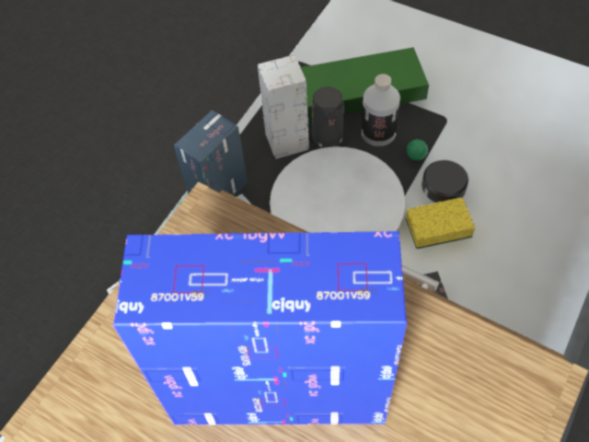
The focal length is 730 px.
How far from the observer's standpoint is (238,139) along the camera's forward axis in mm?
1306

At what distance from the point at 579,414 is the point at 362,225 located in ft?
3.23

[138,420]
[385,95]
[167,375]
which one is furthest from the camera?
[385,95]

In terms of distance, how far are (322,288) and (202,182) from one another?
2.891 ft

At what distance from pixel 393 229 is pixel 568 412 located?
74.9 cm

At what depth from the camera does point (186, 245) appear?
464 mm

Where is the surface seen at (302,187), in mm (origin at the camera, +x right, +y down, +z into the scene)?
(15, -65, 1407)

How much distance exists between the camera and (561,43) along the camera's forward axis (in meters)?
2.64

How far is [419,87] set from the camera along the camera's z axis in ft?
4.87

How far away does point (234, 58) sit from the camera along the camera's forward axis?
266.8cm

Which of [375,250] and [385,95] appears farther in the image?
[385,95]

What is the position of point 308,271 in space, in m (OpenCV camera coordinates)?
(0.009, 0.031, 0.451)

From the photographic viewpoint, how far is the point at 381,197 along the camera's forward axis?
138.4 cm

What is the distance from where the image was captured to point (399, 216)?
1.35 meters

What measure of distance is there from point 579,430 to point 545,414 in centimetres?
146.3

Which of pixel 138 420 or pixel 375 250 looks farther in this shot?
pixel 138 420

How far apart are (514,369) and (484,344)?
32mm

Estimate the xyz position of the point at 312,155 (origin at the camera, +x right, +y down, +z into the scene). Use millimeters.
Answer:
(35, -129, 1434)

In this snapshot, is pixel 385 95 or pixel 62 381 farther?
pixel 385 95

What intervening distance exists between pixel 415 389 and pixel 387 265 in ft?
0.68

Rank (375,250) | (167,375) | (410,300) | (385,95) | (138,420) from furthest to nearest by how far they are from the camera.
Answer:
(385,95) > (410,300) > (138,420) > (167,375) > (375,250)

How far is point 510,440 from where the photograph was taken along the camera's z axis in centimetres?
59.0

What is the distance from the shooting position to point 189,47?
8.882 feet
